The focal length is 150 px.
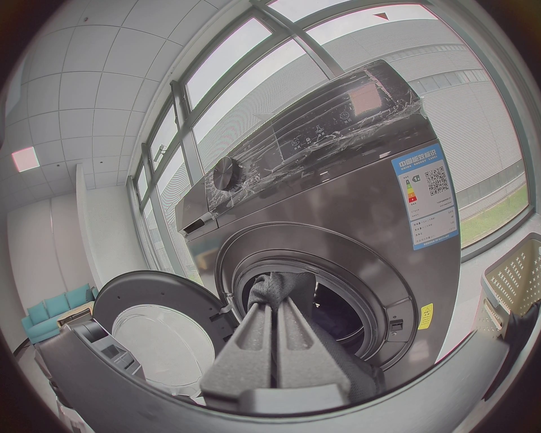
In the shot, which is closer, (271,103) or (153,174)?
(271,103)

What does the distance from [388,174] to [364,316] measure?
0.213m

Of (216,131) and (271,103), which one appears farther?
(216,131)

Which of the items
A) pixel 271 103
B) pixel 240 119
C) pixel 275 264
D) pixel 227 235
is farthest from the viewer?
pixel 240 119

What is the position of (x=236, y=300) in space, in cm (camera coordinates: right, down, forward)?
(-8.9, 21.8, 34.1)

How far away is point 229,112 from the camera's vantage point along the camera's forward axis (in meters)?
1.171

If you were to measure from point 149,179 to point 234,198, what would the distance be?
3.041m

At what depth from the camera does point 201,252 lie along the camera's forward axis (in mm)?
369

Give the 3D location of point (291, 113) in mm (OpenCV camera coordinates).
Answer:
(28, -141, 176)

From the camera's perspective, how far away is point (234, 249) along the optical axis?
0.295 metres

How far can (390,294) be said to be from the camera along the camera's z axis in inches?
6.08

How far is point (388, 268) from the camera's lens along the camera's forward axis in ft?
0.494

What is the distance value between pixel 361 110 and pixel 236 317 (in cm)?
51.8

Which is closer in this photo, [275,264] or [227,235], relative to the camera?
[275,264]

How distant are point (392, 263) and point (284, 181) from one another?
178 millimetres

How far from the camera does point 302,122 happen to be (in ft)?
0.550

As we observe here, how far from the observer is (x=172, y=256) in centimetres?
217.5

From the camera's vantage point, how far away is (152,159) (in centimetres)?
217.9

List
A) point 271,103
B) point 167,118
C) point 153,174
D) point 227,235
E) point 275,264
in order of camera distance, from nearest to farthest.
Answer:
point 275,264 → point 227,235 → point 271,103 → point 167,118 → point 153,174

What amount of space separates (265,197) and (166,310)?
36.9 centimetres

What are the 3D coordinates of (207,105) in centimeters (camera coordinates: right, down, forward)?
(-67.9, -117.9, 125.5)

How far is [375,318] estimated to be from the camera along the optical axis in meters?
0.171

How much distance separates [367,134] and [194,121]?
1.892 metres
